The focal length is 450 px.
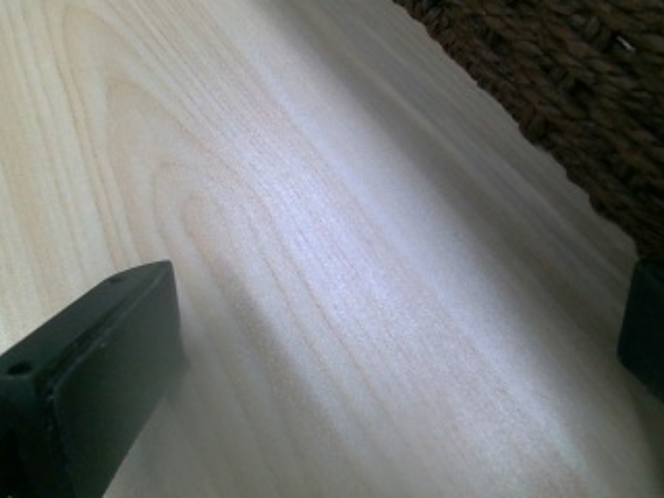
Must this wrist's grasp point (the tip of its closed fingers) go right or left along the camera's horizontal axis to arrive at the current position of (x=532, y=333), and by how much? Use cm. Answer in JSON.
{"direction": "right", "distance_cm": 2.8}

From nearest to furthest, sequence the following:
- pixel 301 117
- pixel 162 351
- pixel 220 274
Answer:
pixel 162 351
pixel 220 274
pixel 301 117

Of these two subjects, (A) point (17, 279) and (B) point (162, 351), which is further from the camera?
(A) point (17, 279)

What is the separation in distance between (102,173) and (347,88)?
7.0cm

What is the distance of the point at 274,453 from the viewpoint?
0.088 meters

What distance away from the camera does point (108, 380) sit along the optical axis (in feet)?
0.217

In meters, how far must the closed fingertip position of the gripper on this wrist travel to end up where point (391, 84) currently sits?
0.057

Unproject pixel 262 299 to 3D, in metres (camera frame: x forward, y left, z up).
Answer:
(0.102, 0.015, -0.011)

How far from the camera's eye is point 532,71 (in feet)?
0.339

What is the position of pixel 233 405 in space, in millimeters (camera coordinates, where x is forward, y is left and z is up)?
(92, 20, -32)

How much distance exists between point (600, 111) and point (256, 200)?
8.0cm

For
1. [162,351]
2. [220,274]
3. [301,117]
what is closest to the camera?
[162,351]

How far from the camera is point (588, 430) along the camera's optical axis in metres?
0.085

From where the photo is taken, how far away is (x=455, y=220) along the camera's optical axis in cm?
10.8

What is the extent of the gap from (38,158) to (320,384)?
0.097 meters

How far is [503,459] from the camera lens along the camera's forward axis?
0.084m

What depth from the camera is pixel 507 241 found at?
10.4 cm

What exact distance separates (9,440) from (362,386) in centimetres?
5.8

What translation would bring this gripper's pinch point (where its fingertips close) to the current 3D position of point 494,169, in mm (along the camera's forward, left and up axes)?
(2, -27, 27)

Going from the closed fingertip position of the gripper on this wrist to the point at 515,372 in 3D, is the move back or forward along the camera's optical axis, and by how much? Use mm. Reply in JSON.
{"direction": "back", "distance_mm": 20}

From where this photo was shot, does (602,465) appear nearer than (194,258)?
Yes

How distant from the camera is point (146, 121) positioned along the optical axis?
0.421 ft

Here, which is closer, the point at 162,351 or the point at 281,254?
the point at 162,351

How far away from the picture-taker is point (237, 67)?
0.447ft

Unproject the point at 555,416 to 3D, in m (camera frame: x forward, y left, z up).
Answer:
(0.087, -0.044, -0.033)

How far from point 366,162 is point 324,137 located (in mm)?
14

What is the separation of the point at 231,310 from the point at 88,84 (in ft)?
0.285
